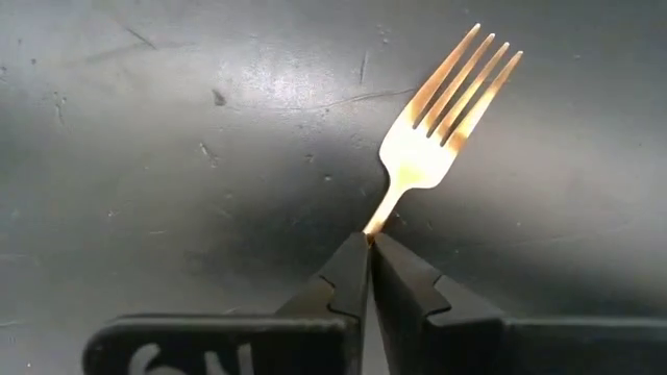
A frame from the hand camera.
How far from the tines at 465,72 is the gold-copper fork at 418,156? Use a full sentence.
A straight line from the gold-copper fork at 418,156 to the tines at 465,72 would be 3.3 cm long.

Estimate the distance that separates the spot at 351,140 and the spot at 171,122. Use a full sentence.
In the real scene, the spot at 351,140 and the spot at 171,122 are separated by 6.4 cm, point to point.

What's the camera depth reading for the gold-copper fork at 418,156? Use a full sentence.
From where the picture was taken, the gold-copper fork at 418,156 is about 12.0 cm away.

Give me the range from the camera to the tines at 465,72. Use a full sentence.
From where the picture was taken, the tines at 465,72 are about 11.7 cm away.

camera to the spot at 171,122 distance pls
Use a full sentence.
The spot at 171,122 has a depth from the camera of 11.9 cm.

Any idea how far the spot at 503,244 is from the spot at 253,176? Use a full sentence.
The spot at 503,244 and the spot at 253,176 are 9.4 cm apart.

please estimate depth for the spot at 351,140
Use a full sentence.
Looking through the camera, the spot at 351,140 is about 11.9 cm away.

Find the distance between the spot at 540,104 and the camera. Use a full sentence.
Relative to the camera, the spot at 540,104 sits at a depth of 11.9 cm.

